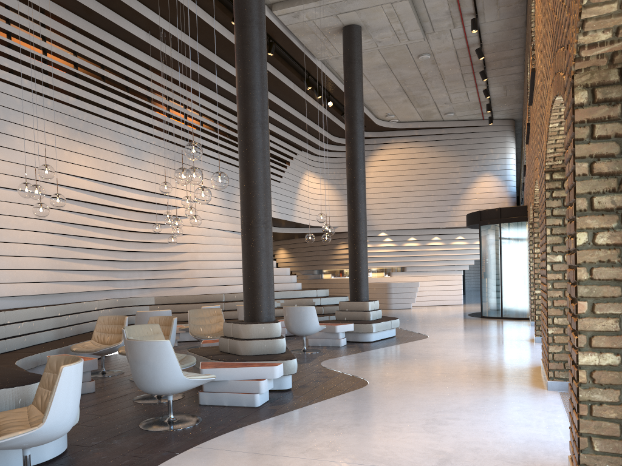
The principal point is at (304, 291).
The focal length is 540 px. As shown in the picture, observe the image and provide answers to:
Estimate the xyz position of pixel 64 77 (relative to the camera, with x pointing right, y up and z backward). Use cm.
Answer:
(-363, 321, -807)

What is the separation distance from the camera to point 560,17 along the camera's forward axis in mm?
3332

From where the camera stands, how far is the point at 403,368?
274 inches

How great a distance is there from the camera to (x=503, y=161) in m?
17.5

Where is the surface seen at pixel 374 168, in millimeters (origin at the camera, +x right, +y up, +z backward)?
(2354, 4122, -18091)

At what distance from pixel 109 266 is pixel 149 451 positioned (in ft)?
21.3

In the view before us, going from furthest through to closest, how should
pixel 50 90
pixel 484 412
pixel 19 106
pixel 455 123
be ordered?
pixel 455 123
pixel 50 90
pixel 19 106
pixel 484 412

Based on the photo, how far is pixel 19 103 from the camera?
7.31 metres

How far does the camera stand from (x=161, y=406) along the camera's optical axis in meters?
5.28

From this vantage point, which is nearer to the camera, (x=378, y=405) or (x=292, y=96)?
(x=378, y=405)

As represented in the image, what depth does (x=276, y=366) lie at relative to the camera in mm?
5225

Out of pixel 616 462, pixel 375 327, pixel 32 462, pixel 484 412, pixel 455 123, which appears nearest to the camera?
pixel 616 462

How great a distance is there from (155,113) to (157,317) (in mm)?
4819

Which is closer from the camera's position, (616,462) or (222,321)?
(616,462)

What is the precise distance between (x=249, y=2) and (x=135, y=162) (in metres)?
4.24

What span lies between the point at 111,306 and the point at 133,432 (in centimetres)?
626

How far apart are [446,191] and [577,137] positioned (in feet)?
51.2

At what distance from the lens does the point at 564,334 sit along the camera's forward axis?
537cm

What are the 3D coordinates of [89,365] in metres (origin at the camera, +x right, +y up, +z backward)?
(-2.41, -0.84, -6.00)

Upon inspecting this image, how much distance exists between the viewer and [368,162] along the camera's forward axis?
59.4ft

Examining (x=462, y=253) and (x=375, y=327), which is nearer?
(x=375, y=327)

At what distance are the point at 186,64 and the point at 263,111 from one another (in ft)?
16.8

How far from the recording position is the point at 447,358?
7566 mm
